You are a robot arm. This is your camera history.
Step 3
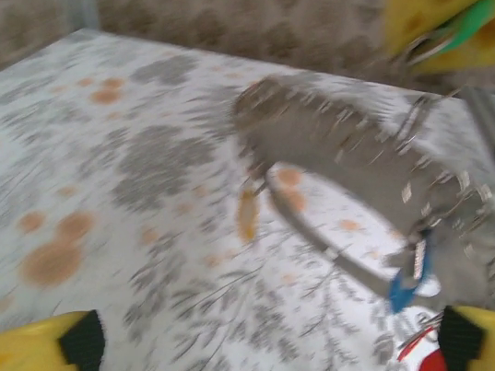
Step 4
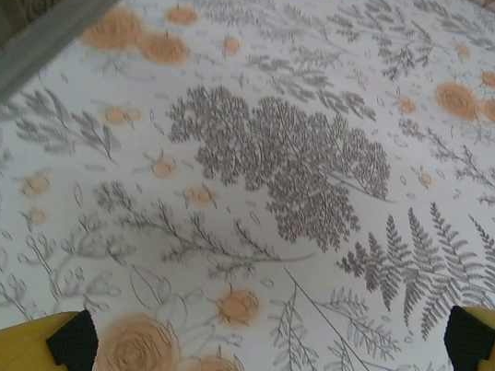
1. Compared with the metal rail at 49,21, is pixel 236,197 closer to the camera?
Yes
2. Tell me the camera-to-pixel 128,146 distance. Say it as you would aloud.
Twenty-two centimetres
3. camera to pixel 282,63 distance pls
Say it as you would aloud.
Twenty-eight centimetres
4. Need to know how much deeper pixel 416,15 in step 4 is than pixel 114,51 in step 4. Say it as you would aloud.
Nine centimetres
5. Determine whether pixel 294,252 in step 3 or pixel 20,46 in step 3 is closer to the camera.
Pixel 294,252 in step 3
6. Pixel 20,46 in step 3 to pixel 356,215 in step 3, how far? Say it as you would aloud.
Sixty-one centimetres
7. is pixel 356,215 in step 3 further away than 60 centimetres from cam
No
